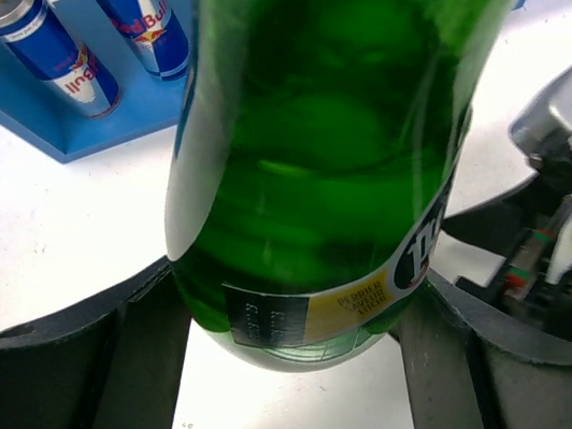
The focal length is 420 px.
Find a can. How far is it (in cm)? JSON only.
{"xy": [11, 8], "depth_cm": 29.6}
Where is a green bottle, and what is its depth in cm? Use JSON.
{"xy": [338, 58], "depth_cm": 6.1}
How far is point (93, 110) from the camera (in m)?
0.41
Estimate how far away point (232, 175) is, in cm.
7.5
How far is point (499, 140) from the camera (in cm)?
40.3
